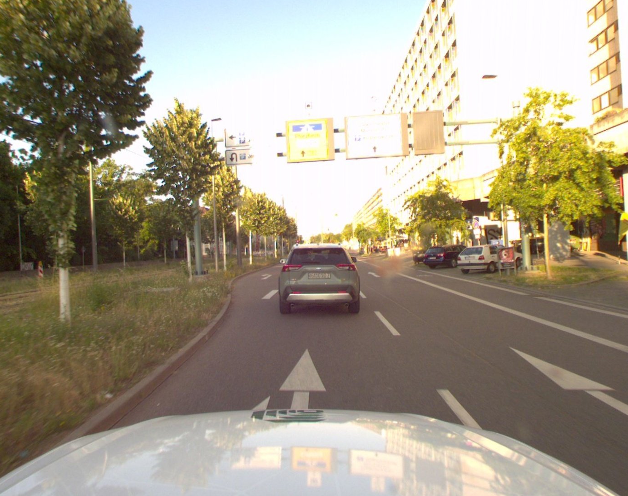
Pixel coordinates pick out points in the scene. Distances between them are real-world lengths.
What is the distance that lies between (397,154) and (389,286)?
6.11 metres

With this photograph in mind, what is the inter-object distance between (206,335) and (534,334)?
219 inches

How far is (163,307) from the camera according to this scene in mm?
9073

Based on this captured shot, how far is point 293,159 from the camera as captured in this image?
20.1 m

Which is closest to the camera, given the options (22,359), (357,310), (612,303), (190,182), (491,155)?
(22,359)

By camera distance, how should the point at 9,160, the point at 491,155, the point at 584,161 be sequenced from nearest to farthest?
the point at 584,161 → the point at 9,160 → the point at 491,155

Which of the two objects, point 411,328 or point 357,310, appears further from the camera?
point 357,310

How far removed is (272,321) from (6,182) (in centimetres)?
4060

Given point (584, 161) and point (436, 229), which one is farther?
point (436, 229)

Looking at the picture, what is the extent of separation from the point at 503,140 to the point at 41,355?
66.3 feet

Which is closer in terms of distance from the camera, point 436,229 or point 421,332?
point 421,332

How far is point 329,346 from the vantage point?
697cm

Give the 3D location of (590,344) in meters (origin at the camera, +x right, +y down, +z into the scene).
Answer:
(4.11, 1.43, 6.98)

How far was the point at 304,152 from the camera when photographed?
20121mm

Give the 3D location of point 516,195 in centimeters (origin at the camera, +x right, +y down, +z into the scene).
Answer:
(736, -190, 1681)

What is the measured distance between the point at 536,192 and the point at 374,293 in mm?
6937

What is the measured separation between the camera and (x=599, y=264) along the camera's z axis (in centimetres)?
2214

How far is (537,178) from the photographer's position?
17.3 m

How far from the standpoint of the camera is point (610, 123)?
20681mm

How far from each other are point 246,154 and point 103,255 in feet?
145

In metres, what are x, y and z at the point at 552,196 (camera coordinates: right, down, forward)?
(7.98, -1.73, 15.57)

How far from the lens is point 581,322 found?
29.4 feet

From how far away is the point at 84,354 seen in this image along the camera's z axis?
5226 mm
